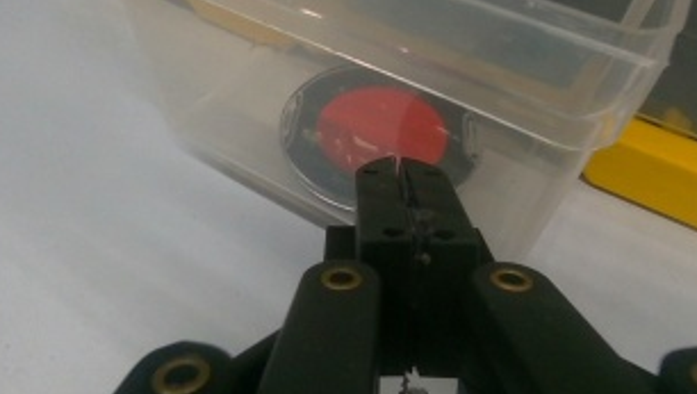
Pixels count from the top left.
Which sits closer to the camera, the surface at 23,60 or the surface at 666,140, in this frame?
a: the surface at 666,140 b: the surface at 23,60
a
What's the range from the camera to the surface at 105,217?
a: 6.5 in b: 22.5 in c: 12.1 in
a
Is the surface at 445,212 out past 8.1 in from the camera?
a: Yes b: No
b
